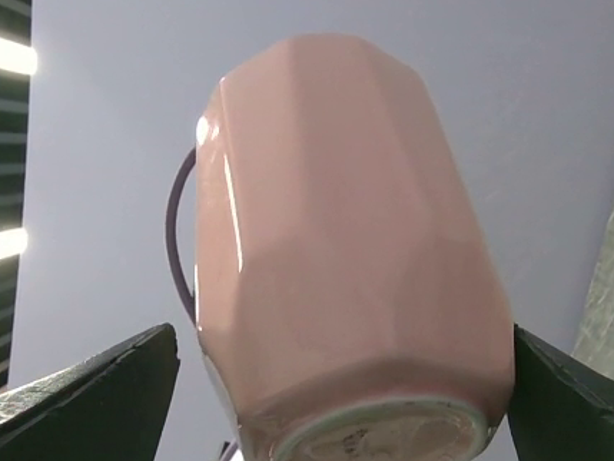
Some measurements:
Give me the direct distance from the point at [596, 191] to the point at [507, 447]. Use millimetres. 430 mm
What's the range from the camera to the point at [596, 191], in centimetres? 79.2 cm
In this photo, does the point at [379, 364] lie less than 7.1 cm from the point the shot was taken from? No
